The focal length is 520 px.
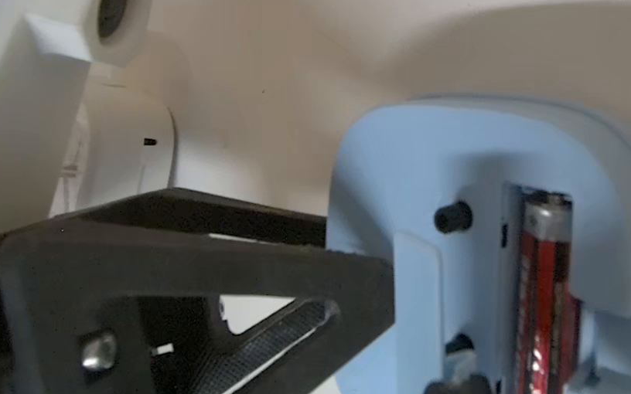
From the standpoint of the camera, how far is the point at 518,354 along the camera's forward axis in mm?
118

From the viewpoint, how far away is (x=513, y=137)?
106 millimetres

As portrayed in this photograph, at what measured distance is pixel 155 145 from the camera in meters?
0.290

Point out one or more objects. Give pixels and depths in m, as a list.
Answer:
- lid (417, 302): 0.123 m
- battery (541, 302): 0.111 m
- alarm (602, 174): 0.093 m

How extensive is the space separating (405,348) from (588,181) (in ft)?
0.188

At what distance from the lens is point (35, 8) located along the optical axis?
5.79 inches

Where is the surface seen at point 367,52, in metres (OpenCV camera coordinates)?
(0.019, -0.047, 0.178)

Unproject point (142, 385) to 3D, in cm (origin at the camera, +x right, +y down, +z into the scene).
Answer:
(-3.6, 3.8, 13.6)

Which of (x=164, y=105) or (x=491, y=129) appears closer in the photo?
(x=491, y=129)

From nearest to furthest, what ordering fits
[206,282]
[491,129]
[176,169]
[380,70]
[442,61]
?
[491,129] < [206,282] < [442,61] < [380,70] < [176,169]

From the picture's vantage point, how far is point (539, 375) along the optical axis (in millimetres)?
113

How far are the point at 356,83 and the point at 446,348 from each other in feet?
0.313

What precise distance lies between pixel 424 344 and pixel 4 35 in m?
0.125

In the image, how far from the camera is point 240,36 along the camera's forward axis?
0.782 feet

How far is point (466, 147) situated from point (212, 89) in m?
0.171

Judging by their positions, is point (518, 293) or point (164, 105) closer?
point (518, 293)

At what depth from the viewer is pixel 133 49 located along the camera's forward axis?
170 mm

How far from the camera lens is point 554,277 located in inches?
4.28
